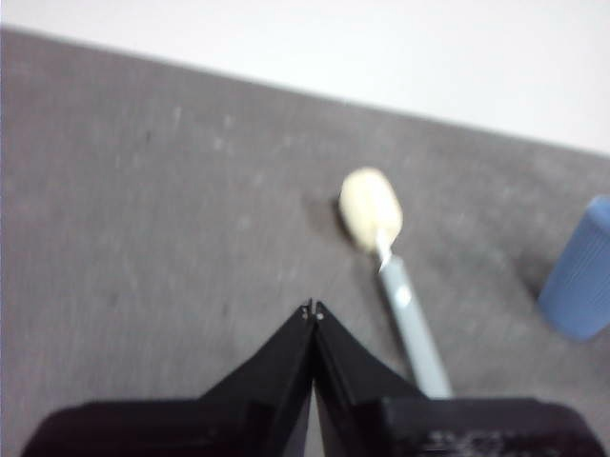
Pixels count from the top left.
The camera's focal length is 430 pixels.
- Is the gripper to the left of the brush in the image?
- Yes.
- How far ahead, along the approach direction, is the brush from the gripper fingers?
- 21.3 cm forward.
